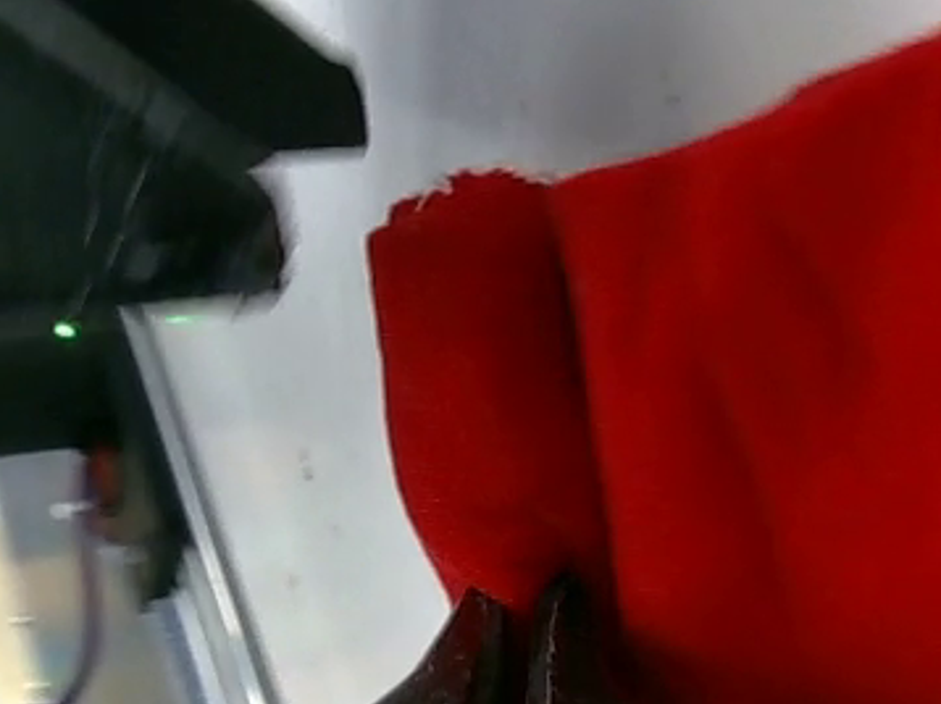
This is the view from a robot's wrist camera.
**Question:** How far would the fingers have to move in a straight line to touch the red fabric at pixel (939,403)? A rough figure will do.
**Answer:** 7 centimetres from the fingertips.

